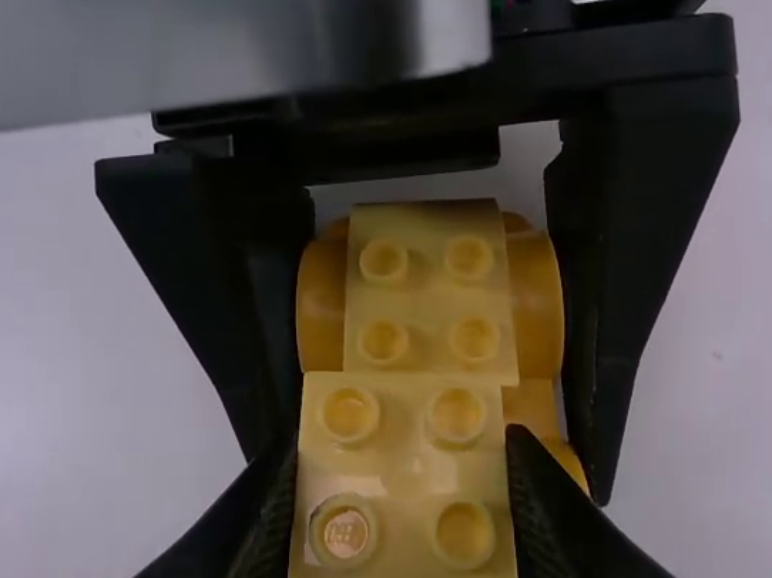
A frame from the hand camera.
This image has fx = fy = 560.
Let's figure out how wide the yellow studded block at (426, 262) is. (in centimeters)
Roughly 3.0 centimeters.

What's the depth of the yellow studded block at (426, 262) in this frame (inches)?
Roughly 4.2 inches.

